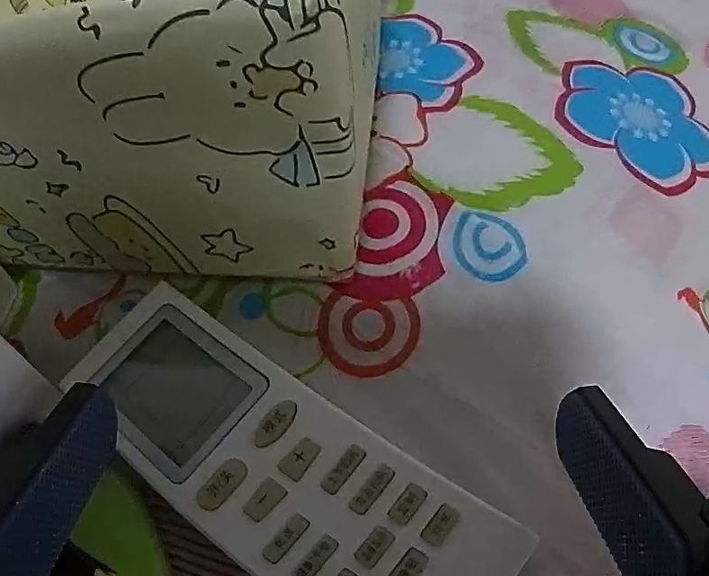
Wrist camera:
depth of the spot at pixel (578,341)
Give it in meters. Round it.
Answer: 0.15 meters
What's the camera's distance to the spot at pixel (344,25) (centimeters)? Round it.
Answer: 10 centimeters
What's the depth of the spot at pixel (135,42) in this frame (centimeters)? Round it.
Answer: 9 centimeters
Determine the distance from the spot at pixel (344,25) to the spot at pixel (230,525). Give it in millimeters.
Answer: 108 millimeters
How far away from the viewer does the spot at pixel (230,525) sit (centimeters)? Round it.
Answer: 11 centimeters
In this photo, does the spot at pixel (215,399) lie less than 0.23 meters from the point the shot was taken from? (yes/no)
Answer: yes
